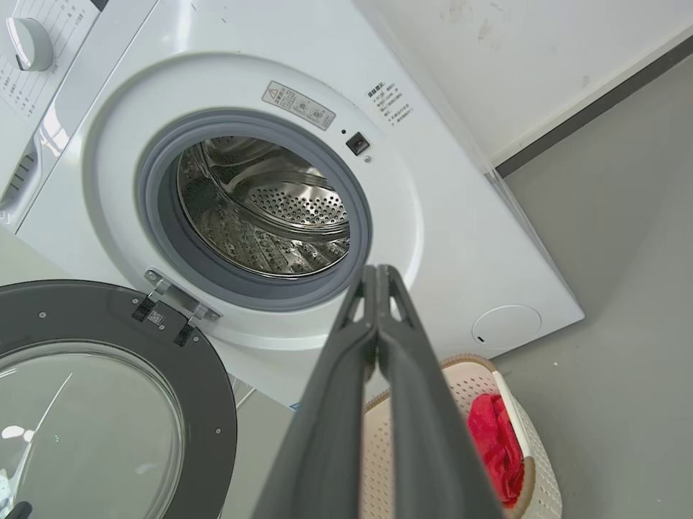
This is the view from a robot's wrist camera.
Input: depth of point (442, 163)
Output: Approx. 42 centimetres.
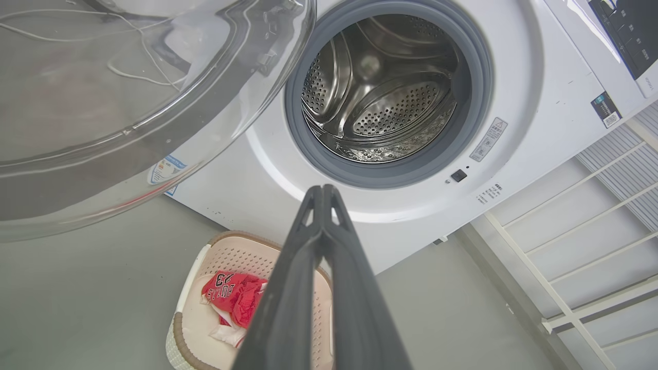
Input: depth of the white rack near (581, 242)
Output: Approx. 145 centimetres.
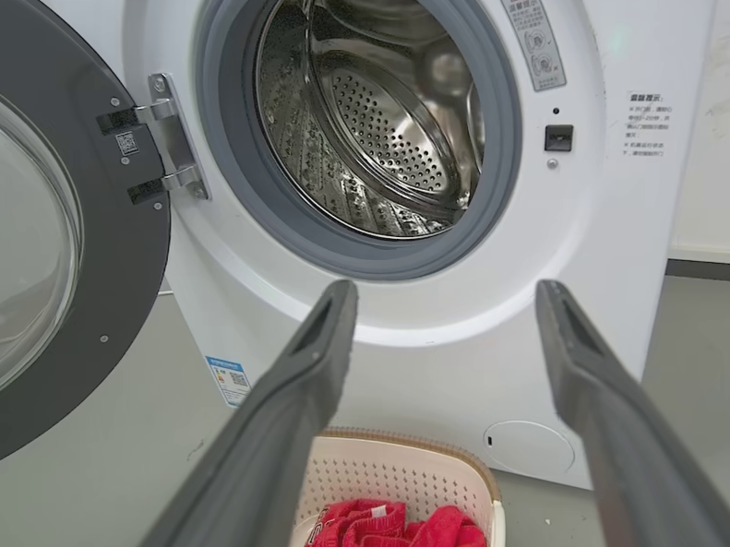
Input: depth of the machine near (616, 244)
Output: Approx. 36 centimetres.
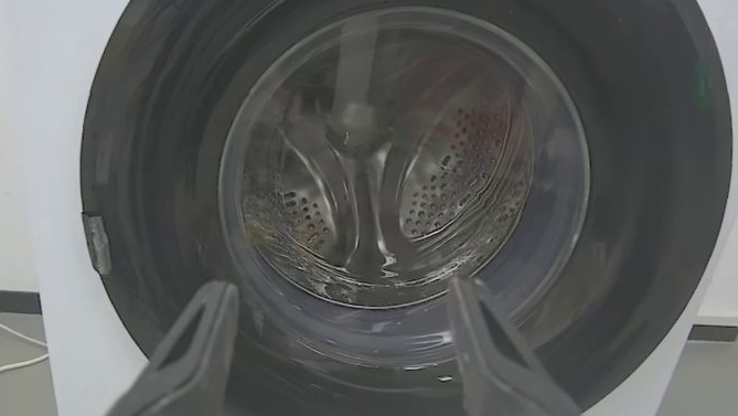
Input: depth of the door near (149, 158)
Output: Approx. 41 centimetres.
